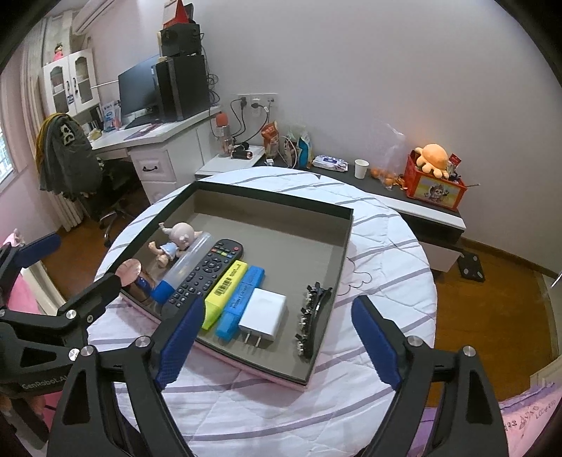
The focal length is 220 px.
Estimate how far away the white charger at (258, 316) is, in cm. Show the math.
Actual span ≈ 4.2 cm
Edge pixels: (244, 311), (280, 324)
Apparent span = √((280 - 244)² + (324 - 311)²) = 38 px
Depth = focal length × actual span / apparent span = 220 × 4.2 / 38 = 24.3 cm
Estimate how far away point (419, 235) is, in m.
0.920
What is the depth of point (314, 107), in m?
1.008
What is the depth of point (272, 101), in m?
1.053
